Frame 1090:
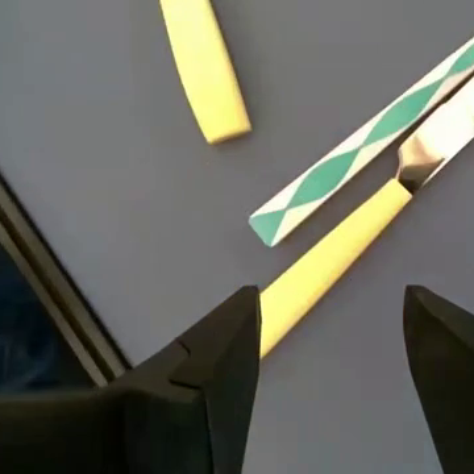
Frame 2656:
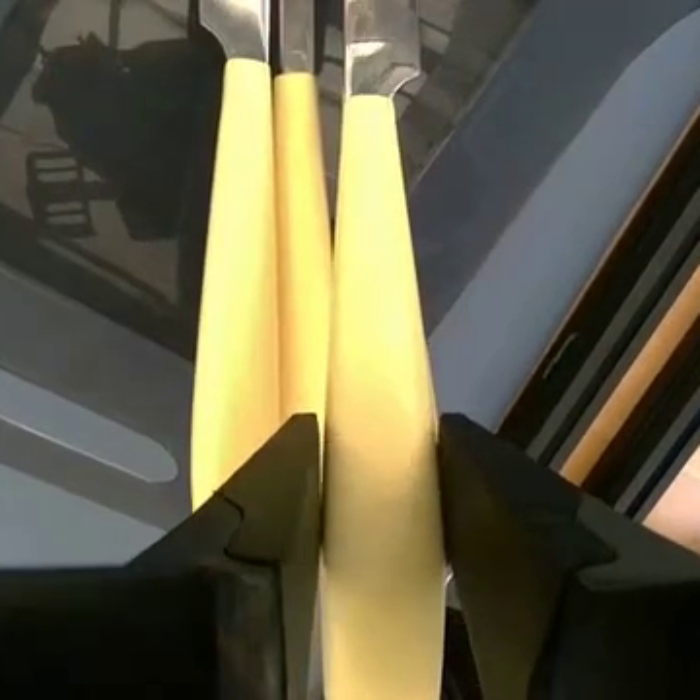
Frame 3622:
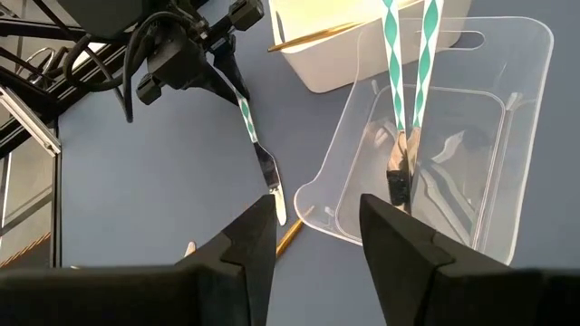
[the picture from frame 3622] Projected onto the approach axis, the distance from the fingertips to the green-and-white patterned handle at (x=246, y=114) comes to 29 centimetres.
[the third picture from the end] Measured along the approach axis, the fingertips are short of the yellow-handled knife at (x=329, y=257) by 5 centimetres.
